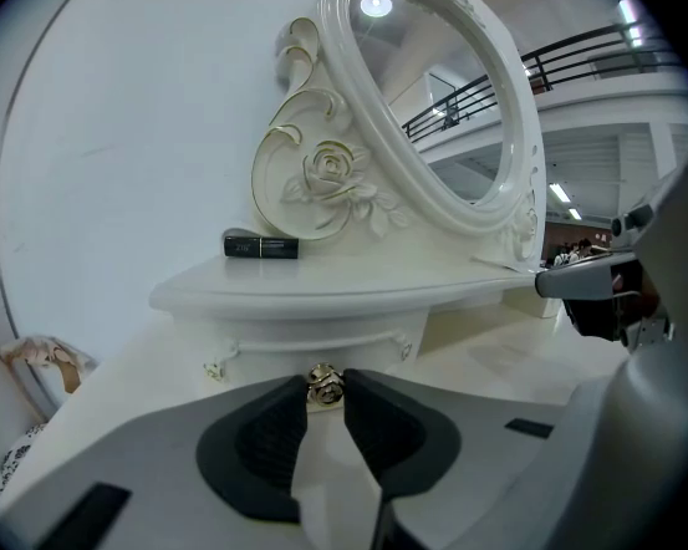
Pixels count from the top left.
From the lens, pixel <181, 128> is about 5.5 in away.
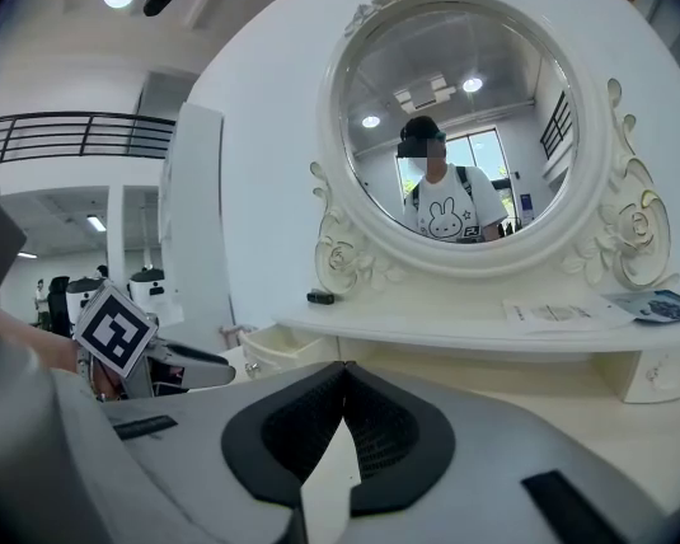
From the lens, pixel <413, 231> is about 11.7 in away.
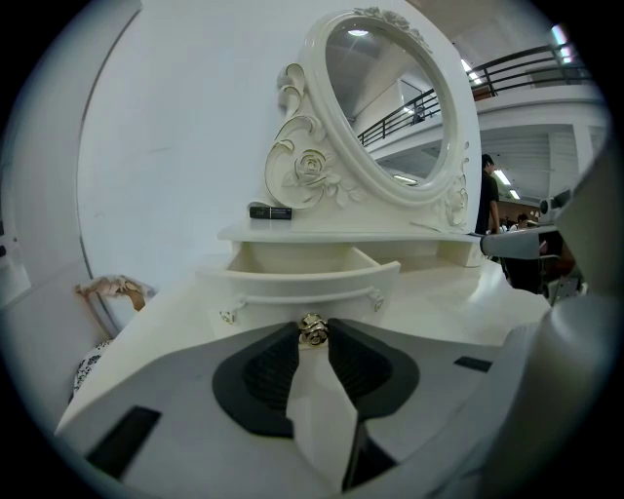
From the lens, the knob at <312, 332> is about 4.0 in away.
